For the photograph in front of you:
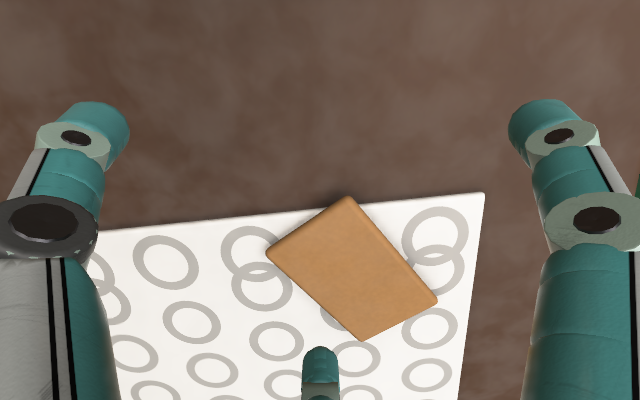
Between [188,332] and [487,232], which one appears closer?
[487,232]

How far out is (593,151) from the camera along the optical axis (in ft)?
0.268

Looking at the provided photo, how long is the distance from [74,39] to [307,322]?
1.067 feet

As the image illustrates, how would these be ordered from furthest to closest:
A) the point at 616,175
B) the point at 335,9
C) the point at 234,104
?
the point at 234,104 → the point at 335,9 → the point at 616,175

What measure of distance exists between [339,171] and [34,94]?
245 millimetres

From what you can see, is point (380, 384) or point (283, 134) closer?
point (283, 134)

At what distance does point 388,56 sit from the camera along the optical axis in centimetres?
25.1

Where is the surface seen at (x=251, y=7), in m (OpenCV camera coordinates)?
(-0.047, -0.132, 0.235)

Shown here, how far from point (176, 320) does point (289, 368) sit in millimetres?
146

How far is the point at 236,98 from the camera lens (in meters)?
0.266

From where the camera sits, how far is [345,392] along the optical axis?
0.441 m

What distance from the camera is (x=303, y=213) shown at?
309mm

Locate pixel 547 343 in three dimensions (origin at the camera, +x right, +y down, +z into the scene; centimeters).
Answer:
(3.6, 2.3, 5.5)

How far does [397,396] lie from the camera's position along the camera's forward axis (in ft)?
1.465

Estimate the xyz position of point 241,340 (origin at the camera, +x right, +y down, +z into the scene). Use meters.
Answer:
(-0.090, 0.160, 0.391)

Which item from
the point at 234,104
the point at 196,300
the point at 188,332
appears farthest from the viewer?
the point at 188,332

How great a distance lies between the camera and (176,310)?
0.367 meters

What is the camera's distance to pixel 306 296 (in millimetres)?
358

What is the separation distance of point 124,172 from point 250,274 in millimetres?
147

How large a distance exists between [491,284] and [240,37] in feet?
1.101

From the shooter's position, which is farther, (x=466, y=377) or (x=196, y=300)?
(x=466, y=377)

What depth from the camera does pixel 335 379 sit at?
0.522ft

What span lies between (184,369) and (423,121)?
0.392 m
